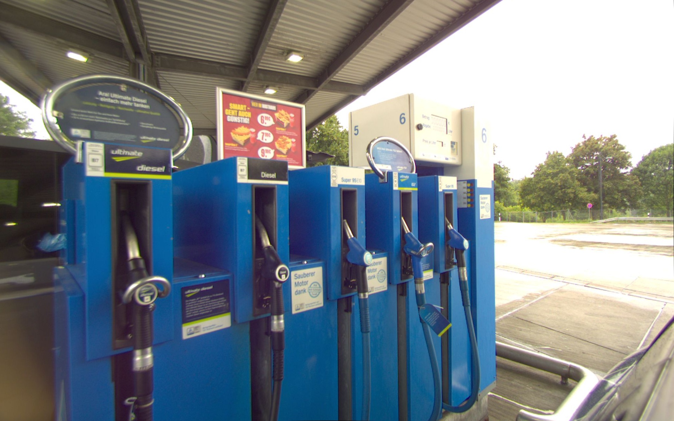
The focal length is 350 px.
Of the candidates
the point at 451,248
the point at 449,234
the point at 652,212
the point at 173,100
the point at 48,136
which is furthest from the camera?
the point at 652,212

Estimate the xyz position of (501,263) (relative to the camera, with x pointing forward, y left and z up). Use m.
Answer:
(9.30, -4.52, -1.46)

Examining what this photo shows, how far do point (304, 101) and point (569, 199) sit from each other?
6103cm

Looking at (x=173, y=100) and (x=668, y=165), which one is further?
(x=668, y=165)

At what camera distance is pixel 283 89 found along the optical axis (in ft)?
4.48

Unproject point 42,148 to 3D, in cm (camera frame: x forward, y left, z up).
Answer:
(193, 161, 31)

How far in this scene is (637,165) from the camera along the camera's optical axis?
48.4 meters

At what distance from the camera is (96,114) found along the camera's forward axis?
13.7 m

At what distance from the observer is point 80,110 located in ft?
43.5

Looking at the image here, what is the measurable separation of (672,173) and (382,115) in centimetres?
6399

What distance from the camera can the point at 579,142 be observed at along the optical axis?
55.5 meters

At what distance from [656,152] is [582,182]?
412 inches

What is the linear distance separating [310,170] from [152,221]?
2.39ft

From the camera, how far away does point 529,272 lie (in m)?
8.26

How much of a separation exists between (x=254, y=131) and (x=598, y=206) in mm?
62048

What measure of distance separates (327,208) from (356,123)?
1.94 ft

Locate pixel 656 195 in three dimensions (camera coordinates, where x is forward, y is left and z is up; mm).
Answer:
(48320, -44911, 1496)

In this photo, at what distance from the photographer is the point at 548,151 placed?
5153cm

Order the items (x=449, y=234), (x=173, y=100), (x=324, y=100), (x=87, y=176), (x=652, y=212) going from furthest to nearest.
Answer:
(x=652, y=212) → (x=449, y=234) → (x=87, y=176) → (x=324, y=100) → (x=173, y=100)

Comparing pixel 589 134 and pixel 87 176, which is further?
pixel 589 134

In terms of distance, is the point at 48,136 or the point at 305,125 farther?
the point at 48,136

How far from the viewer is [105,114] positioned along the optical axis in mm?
13859

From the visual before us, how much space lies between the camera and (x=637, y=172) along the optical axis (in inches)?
2043
